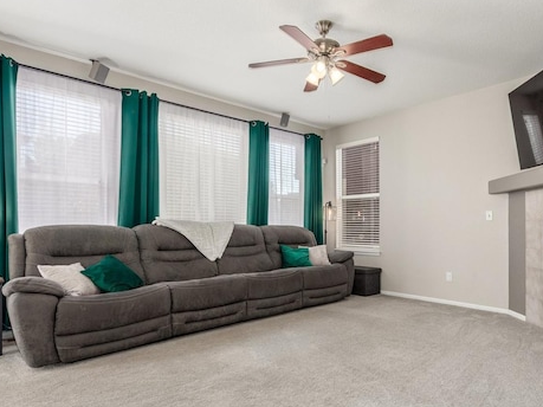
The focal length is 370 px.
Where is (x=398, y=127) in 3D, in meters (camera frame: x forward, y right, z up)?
(5.22, 1.83, 1.09)

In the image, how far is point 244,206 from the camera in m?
5.24

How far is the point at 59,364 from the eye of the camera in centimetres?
278

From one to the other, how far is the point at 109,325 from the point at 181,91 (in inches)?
115

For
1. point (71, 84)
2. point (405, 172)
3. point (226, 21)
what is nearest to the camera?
point (226, 21)

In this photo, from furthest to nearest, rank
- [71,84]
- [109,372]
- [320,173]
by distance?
[320,173]
[71,84]
[109,372]

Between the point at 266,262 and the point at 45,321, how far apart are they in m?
2.58

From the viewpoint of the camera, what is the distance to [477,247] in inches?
167

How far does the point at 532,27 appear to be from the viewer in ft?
9.50

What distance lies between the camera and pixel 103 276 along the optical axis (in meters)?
3.28

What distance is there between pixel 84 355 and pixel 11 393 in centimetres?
54

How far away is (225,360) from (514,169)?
362 centimetres

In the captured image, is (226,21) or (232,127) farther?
(232,127)

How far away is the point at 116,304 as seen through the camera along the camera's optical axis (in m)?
2.98

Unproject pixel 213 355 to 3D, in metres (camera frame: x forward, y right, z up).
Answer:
(2.85, -0.43, -1.16)

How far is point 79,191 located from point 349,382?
3181 millimetres

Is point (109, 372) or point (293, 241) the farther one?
point (293, 241)

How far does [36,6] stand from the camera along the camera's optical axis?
10.00ft

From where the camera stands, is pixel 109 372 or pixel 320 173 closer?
pixel 109 372

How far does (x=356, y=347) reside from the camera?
291cm

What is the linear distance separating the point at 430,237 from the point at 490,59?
7.37ft

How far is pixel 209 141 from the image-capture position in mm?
4943

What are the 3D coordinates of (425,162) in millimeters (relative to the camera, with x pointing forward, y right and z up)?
(4856, 2088, 550)
